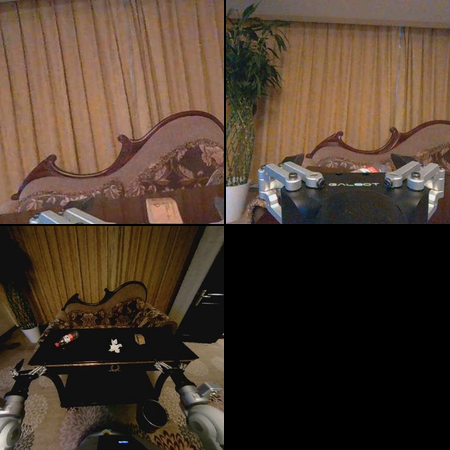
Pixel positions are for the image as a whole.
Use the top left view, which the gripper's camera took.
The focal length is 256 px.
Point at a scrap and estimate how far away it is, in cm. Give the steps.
Location: (164, 213)
Edge pixels: (146, 210), (179, 210)
Size in pixels = 179 - 146 = 33 px
Real size ≈ 6.6 cm
Depth = focal length × real size / size in pixels = 256 × 6.6 / 33 = 51.2 cm
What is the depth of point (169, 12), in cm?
242.4
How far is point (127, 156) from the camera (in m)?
1.96
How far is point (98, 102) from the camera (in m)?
2.44
